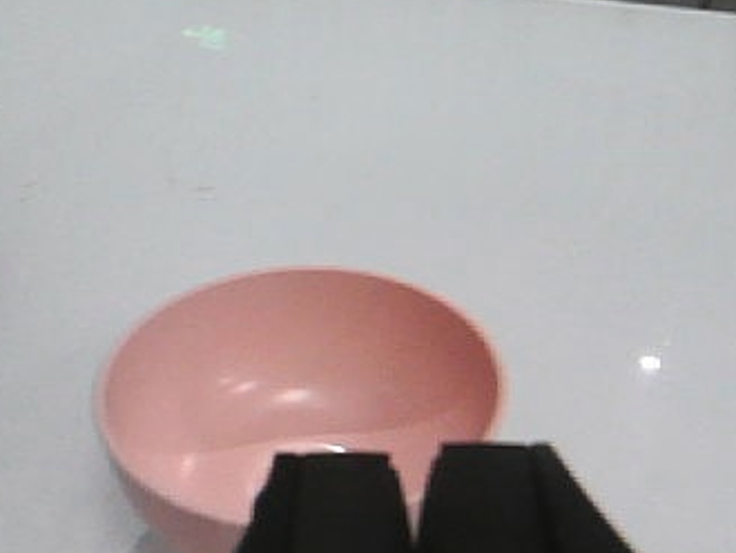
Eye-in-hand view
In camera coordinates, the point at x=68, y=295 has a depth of 50.4 centimeters.
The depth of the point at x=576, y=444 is 42.7 centimeters.
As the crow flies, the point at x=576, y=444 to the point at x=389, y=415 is 7.8 centimeters.
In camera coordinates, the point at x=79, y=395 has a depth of 44.5 centimeters.
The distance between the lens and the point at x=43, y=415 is 43.4 centimeters.
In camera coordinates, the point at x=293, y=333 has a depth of 42.4 centimeters.
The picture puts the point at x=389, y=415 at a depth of 40.3 centimeters.
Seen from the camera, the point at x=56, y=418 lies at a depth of 43.3 centimeters.
